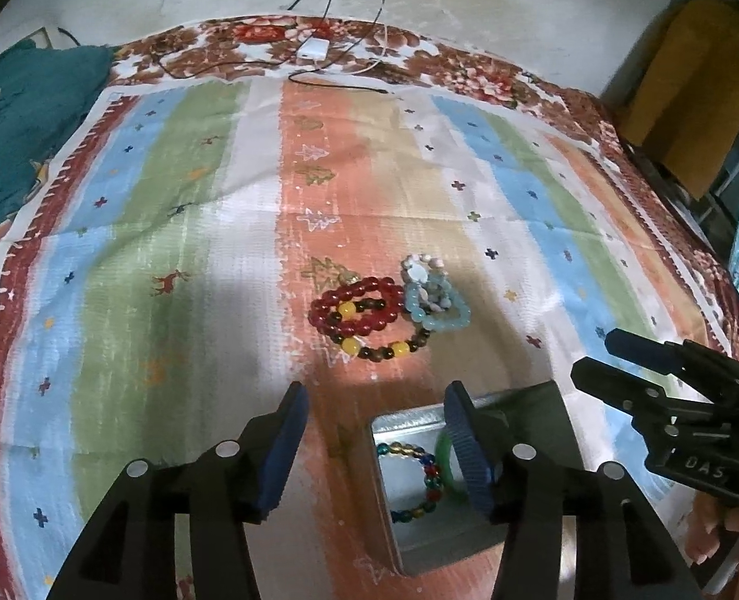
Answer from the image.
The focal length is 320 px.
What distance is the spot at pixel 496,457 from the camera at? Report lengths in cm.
7.3 centimetres
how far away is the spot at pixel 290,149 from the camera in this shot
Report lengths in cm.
37.1 centimetres
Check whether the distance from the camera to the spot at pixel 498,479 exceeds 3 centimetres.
yes
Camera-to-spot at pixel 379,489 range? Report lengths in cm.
13.5 centimetres
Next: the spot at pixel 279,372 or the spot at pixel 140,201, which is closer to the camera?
the spot at pixel 279,372
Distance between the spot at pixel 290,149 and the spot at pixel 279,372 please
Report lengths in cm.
29.0 centimetres
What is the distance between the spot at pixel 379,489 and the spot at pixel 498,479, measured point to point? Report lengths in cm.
8.5 centimetres
